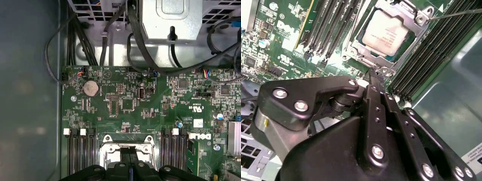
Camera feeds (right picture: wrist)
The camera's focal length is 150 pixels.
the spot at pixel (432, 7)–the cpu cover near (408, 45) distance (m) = 0.046
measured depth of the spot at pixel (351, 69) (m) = 0.197
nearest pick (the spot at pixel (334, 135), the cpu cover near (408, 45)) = spot at pixel (334, 135)
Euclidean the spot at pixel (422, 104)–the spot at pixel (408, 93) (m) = 0.024
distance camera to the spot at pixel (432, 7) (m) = 0.161
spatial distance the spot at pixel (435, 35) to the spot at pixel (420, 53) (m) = 0.026
